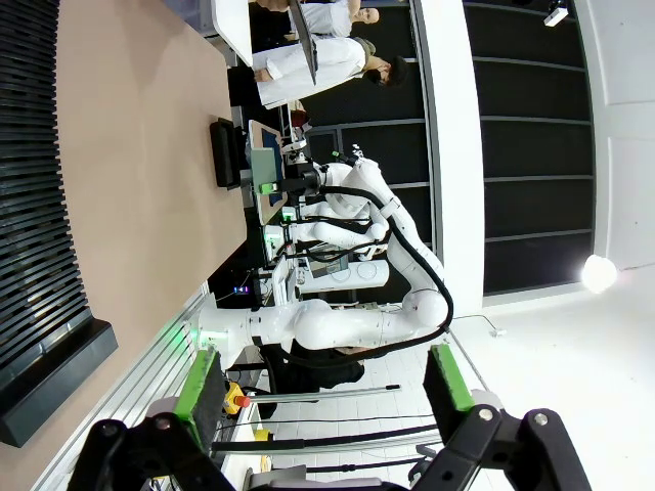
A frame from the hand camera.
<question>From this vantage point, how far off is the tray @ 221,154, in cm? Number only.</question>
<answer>88.8</answer>
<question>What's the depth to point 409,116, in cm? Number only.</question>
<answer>471.1</answer>
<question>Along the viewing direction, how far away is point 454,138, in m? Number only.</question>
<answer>4.636</answer>
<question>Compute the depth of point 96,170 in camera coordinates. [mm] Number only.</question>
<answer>397</answer>
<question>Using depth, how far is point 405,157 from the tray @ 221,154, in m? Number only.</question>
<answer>4.330</answer>
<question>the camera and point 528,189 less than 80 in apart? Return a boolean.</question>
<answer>false</answer>
